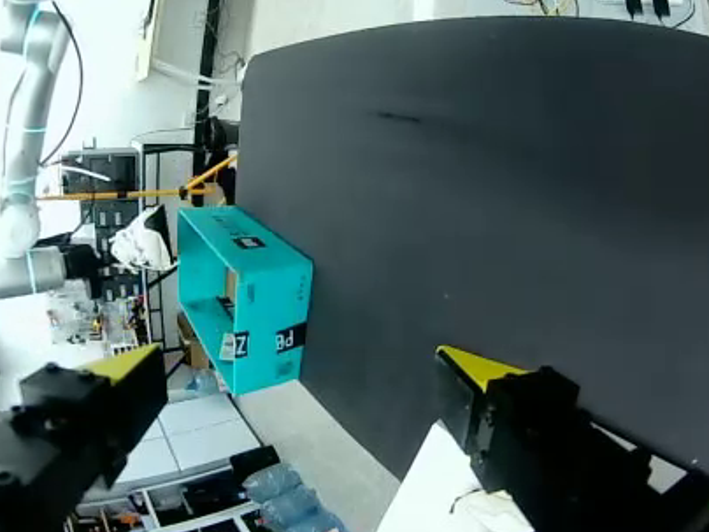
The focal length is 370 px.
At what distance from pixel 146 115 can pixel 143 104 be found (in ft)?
0.335

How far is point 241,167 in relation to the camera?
0.889 metres

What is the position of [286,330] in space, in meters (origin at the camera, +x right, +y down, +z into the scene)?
(-0.130, 0.129, 0.712)

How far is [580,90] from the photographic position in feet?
0.960

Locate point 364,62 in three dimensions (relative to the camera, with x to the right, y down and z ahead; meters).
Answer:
(0.024, -0.312, 0.512)

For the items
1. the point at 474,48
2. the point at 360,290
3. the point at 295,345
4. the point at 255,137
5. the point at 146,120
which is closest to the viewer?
the point at 474,48

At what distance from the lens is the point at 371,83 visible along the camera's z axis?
510 mm

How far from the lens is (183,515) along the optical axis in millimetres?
2166

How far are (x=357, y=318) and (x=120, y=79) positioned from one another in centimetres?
305.8

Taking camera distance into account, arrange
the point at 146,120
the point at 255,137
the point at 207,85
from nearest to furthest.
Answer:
1. the point at 255,137
2. the point at 146,120
3. the point at 207,85

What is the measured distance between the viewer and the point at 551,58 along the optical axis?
30.5 centimetres

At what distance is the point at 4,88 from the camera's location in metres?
1.705

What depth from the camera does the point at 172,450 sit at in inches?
102.30

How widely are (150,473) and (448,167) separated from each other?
3121 mm

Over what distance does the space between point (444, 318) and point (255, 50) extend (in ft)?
8.404

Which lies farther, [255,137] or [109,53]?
[109,53]

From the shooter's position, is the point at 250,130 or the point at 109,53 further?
the point at 109,53

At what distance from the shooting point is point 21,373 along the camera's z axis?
8.417ft

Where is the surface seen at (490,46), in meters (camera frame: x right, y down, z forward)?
(0.169, -0.245, 0.355)

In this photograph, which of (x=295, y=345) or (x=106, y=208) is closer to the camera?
(x=295, y=345)

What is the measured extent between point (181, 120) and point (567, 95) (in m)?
3.305

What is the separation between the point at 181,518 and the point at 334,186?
2.879m

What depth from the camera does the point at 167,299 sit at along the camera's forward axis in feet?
11.287
